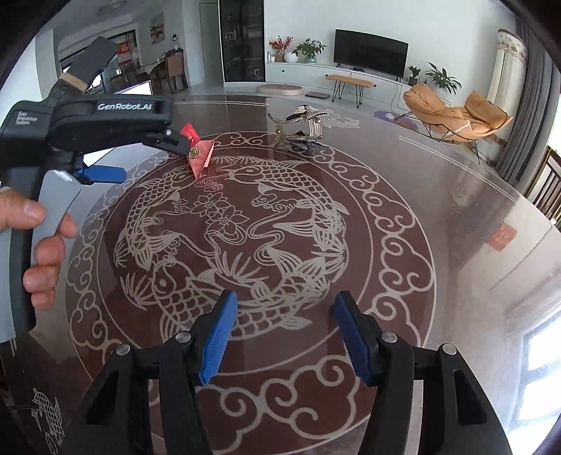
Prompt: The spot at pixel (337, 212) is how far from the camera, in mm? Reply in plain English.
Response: Its depth is about 173 millimetres.

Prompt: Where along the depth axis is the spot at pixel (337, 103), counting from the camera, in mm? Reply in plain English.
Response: I'd estimate 1940 millimetres.

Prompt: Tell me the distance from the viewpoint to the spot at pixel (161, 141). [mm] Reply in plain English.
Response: 133 millimetres from the camera.

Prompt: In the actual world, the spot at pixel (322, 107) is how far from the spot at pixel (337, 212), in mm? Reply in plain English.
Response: Close to 305 millimetres.

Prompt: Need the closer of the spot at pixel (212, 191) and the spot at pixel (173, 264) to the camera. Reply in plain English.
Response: the spot at pixel (173, 264)

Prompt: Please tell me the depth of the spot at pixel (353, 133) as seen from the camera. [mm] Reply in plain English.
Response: Its depth is about 282 millimetres.

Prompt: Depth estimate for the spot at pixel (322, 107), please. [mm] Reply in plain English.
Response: Approximately 361 millimetres.

